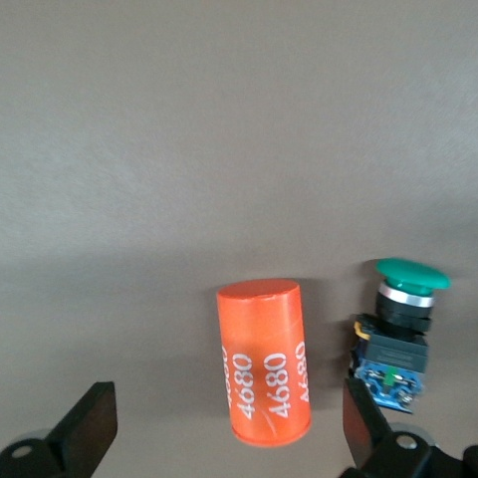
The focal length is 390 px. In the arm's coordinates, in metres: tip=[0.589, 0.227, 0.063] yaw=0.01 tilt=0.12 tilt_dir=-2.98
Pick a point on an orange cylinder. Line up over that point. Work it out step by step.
Orange cylinder: pixel (260, 311)
Spot straight below the gripper: (244, 357)
Error right in the picture: about 0.009 m
Error up in the picture: about 0.024 m
Picture right, in the arm's axes = (cos(yaw), sin(yaw)) = (cos(0.01), sin(0.01)) = (1.000, 0.010)
Picture up, in the arm's axes = (-sin(yaw), cos(yaw)) = (-0.010, 1.000)
Move = error right * picture right + error up * picture up = 0.009 * (1.000, 0.010) + 0.024 * (-0.010, 1.000) = (0.009, 0.024) m
Target = tip + move = (0.589, 0.227) + (0.009, 0.024) = (0.598, 0.251) m
Distance to move = sqrt(0.009^2 + 0.024^2) = 0.026 m
Lined up before the move (within 0.02 m)? 0.026 >= 0.02, so no
